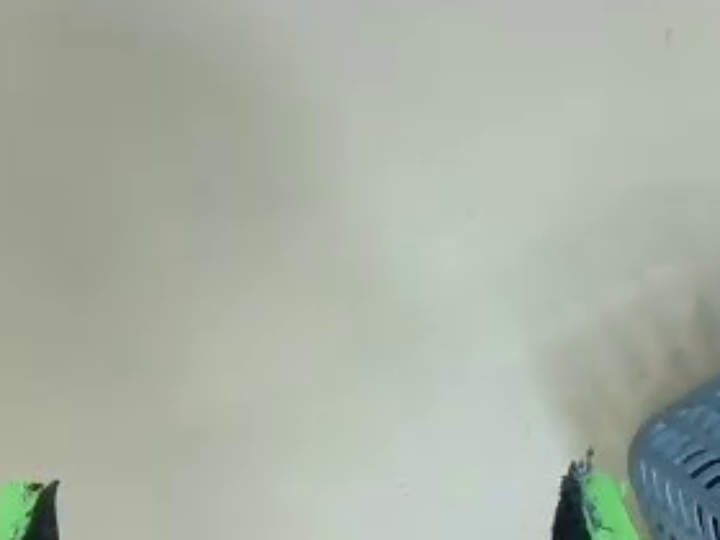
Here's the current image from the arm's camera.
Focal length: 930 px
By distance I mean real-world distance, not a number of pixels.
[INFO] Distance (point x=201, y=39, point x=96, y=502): 16.4 cm
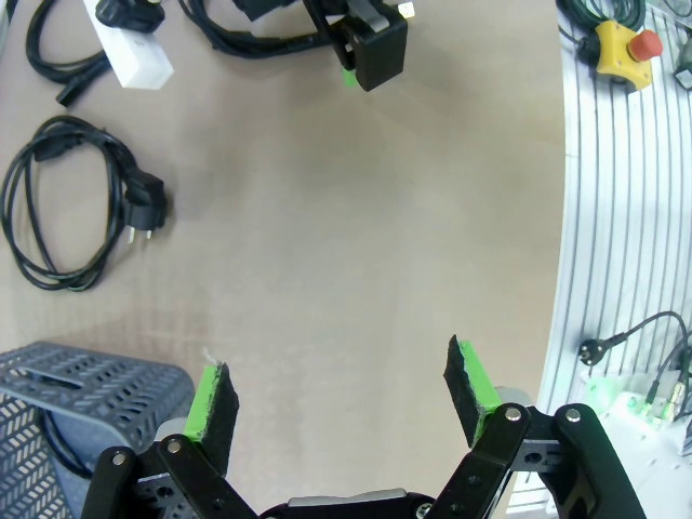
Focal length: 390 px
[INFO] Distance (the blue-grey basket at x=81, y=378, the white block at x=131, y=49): 23.8 cm
